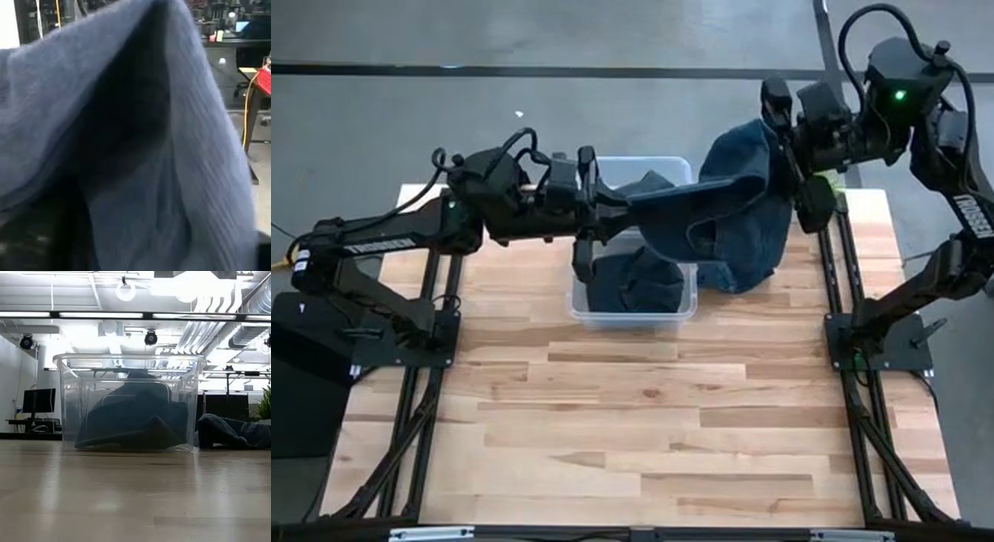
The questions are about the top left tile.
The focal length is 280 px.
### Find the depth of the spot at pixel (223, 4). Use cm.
I'd say 390.1 cm.

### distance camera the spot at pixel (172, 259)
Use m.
Its depth is about 0.076 m.

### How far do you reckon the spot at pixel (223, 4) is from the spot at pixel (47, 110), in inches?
Best guess: 171.1 in.

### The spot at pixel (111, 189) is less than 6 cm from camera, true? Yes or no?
No

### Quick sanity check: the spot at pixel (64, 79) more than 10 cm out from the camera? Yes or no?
No

